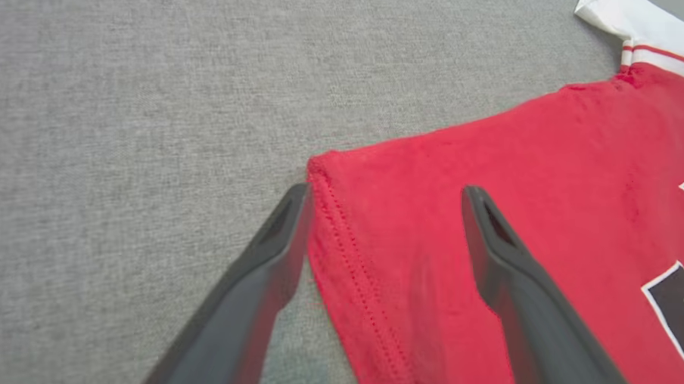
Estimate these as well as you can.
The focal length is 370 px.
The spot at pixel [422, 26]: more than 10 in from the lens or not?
no

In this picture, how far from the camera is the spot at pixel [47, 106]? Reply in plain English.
The distance between the lens and the spot at pixel [47, 106] is 5.6 in.

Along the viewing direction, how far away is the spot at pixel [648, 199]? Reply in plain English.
From the viewpoint of this photo, the spot at pixel [648, 199] is 7.4 in away.

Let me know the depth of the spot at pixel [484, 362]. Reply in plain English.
The depth of the spot at pixel [484, 362] is 5.4 in.

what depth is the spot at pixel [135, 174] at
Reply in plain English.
From where the picture was taken, the spot at pixel [135, 174] is about 5.5 in away.

